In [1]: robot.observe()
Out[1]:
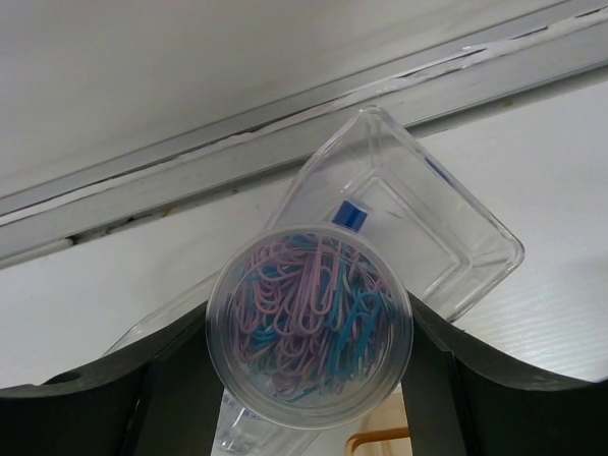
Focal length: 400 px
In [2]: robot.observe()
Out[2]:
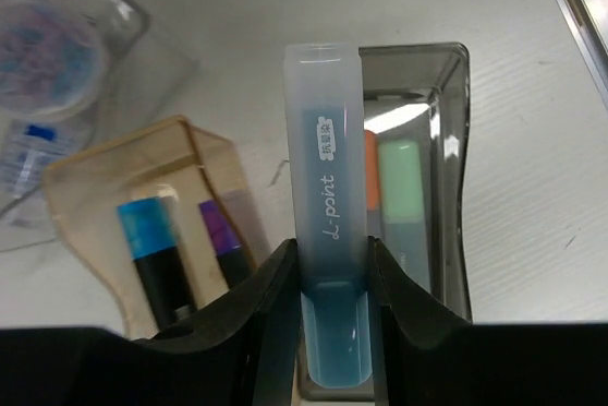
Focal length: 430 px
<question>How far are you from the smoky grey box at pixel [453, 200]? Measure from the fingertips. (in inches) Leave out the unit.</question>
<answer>3.6</answer>
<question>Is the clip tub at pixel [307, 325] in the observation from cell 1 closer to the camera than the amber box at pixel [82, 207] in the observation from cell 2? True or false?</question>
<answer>True</answer>
